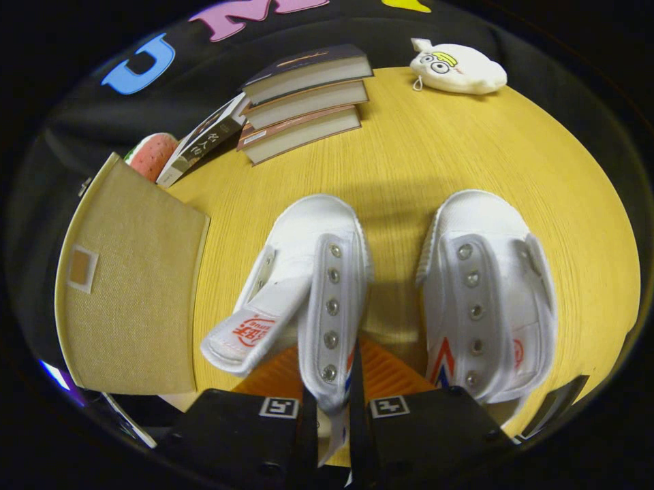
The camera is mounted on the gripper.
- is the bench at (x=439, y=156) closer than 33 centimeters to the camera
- yep
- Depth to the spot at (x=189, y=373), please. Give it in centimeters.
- 18.0 centimeters
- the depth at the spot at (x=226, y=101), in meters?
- 0.531 meters
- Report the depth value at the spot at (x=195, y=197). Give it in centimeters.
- 33.3 centimeters
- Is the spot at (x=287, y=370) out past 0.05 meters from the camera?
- yep
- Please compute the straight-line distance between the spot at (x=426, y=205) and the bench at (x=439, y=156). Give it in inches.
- 3.0 inches
